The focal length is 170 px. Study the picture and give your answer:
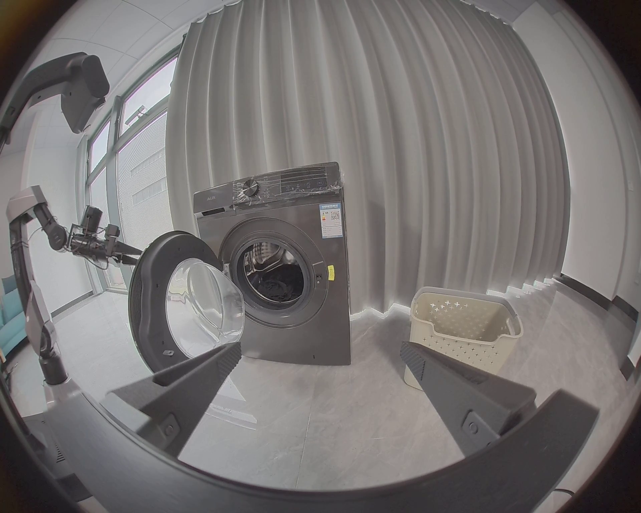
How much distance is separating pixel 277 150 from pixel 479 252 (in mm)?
1434

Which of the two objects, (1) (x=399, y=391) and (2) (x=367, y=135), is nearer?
(1) (x=399, y=391)

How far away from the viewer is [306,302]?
2.115 feet

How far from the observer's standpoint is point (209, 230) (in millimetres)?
616

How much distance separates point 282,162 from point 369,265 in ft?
2.684

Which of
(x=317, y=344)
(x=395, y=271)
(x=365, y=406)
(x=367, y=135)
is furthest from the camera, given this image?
(x=395, y=271)

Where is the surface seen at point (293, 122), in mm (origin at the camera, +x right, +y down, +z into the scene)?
(-160, -791, 858)

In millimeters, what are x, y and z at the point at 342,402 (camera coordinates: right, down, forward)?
(84, 564, 544)

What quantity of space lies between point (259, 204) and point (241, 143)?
0.670m

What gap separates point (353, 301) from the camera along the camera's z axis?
107.6 centimetres

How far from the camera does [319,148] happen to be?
0.891 metres

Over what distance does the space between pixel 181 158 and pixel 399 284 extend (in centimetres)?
175.7

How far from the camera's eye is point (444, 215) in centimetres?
86.9

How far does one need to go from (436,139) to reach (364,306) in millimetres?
1123

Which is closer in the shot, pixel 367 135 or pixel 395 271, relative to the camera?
pixel 367 135

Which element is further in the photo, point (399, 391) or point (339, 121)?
point (339, 121)

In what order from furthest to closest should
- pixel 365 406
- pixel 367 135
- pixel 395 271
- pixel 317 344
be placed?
1. pixel 395 271
2. pixel 367 135
3. pixel 317 344
4. pixel 365 406

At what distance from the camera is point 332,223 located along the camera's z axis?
0.543m

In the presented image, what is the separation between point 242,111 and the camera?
0.827m

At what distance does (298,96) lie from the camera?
77.1 cm

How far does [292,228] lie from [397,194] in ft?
2.244

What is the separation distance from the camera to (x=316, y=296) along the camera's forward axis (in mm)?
630

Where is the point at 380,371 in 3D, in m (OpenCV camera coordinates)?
(0.265, 0.512, 0.660)
